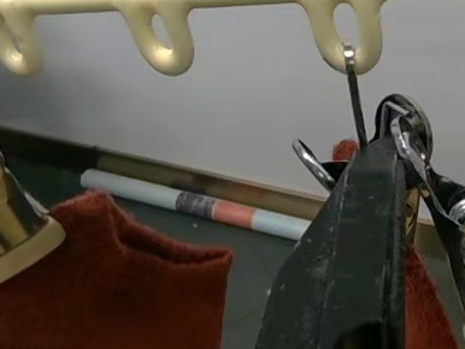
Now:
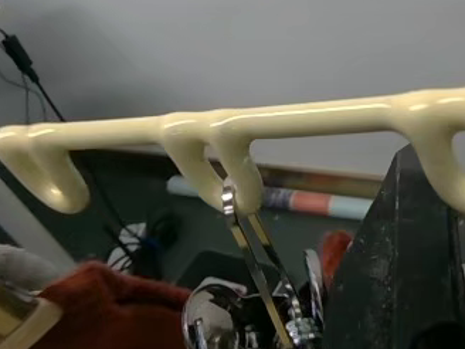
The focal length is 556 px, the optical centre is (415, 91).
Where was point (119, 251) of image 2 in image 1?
hidden
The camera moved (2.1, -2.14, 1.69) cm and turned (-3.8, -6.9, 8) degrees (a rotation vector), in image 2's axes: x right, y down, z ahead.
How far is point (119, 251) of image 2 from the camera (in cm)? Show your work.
Same point in image 1: hidden, so can't triangulate
Estimated depth: about 113.9 cm
